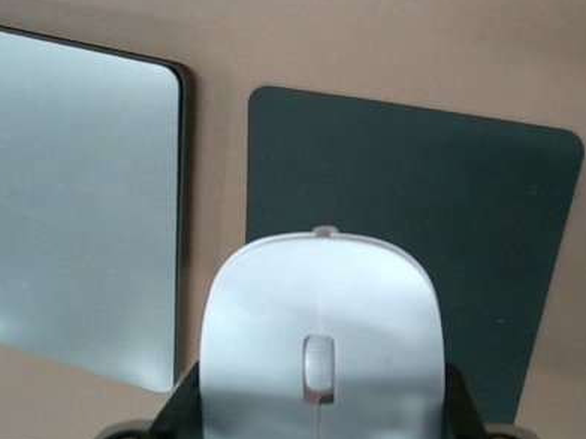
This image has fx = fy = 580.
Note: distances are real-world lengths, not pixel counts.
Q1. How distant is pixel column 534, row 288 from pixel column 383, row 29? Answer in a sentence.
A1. Pixel column 383, row 29 and pixel column 534, row 288 are 15cm apart.

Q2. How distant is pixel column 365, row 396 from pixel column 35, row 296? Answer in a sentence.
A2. Pixel column 35, row 296 and pixel column 365, row 396 are 31cm apart.

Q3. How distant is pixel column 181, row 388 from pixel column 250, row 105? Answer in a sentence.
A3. Pixel column 250, row 105 and pixel column 181, row 388 are 18cm apart.

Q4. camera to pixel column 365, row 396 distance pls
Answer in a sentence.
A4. Looking through the camera, pixel column 365, row 396 is about 13cm away.

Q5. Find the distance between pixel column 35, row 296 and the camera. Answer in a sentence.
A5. The distance from the camera to pixel column 35, row 296 is 38cm.

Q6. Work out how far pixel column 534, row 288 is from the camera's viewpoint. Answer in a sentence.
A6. Pixel column 534, row 288 lies at roughly 29cm from the camera.

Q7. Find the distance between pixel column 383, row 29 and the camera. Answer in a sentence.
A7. The depth of pixel column 383, row 29 is 26cm.

